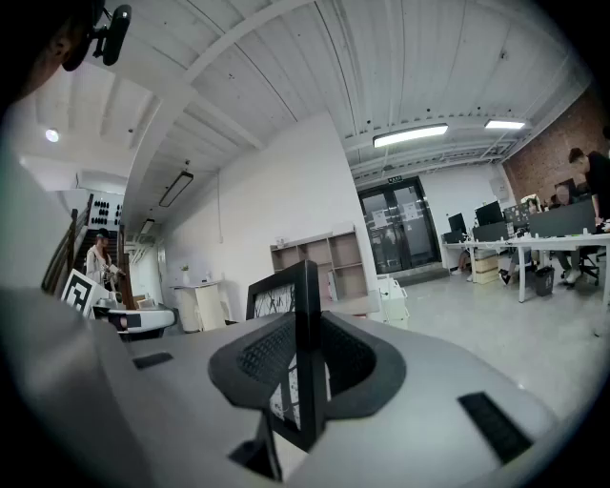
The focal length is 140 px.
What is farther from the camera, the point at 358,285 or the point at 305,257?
the point at 305,257

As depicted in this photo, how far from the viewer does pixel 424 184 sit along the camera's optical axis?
10.067 feet

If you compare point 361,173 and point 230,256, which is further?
point 361,173

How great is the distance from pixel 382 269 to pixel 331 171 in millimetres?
3113

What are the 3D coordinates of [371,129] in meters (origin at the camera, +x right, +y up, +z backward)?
(0.992, 1.803, -1.824)

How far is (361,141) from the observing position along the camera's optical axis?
75.81 inches

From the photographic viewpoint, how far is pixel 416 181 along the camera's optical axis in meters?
3.239

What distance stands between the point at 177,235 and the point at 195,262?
44.47 inches

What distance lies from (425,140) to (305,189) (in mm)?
2737

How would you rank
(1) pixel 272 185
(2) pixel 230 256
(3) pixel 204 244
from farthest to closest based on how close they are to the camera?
(3) pixel 204 244 > (2) pixel 230 256 > (1) pixel 272 185

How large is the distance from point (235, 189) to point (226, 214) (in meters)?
0.402

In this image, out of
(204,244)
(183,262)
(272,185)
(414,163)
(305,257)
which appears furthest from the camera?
(414,163)

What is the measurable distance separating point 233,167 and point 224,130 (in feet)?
1.934

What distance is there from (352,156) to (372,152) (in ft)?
1.318

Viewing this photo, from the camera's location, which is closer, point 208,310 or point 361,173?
point 208,310

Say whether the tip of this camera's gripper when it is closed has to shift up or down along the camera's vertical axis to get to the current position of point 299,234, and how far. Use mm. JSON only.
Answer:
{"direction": "up", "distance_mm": 136}

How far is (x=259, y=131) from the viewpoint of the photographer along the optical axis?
63.09 inches

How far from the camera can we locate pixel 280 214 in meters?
1.569

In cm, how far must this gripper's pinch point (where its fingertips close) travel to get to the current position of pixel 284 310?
1.9

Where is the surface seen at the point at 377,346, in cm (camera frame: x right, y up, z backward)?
(3.4, -5.0, -5.7)

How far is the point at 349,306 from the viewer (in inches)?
38.59

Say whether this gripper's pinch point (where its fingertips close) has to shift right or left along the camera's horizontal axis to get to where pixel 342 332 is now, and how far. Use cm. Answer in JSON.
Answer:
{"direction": "right", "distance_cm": 2.8}

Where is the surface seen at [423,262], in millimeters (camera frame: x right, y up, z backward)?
(2978, -507, -3133)

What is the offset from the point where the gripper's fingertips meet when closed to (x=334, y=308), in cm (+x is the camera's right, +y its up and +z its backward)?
(19.6, -43.0, -89.5)

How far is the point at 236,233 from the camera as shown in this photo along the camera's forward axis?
1.828m

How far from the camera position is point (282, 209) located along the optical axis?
5.128ft

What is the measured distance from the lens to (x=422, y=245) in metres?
3.171
